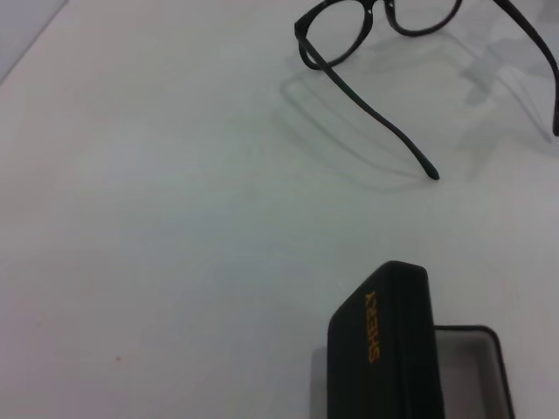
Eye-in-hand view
In this image, the depth of the spot at pixel 552,401 is roughly 24.8 centimeters.
The camera is separated from the spot at pixel 213,205 by 34.8 centimeters.
In this image, the depth of the spot at pixel 341,53 is roughly 43.3 centimeters.
Comparing the spot at pixel 190,348 with the spot at pixel 398,377, the nearer to the camera is the spot at pixel 398,377.
The range from the camera to the spot at pixel 52,360 is 29.2 centimeters.
